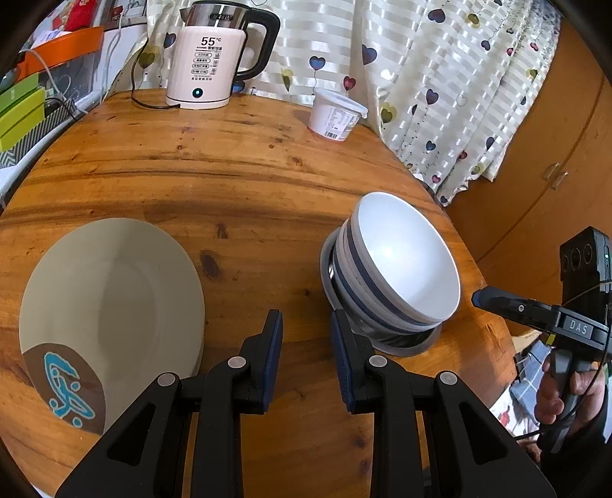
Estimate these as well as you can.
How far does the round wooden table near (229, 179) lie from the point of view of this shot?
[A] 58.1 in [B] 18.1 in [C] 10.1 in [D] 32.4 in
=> [C]
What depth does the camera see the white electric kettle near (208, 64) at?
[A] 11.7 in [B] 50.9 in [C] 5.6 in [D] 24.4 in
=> [A]
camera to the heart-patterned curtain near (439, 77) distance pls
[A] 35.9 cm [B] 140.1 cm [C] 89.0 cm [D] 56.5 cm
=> [D]
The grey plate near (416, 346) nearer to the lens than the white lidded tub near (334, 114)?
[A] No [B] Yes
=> [B]
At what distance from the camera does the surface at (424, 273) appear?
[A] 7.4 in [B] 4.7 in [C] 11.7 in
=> [A]
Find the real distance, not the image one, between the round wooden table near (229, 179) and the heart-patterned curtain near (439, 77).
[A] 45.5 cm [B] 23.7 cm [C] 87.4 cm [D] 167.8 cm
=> [C]
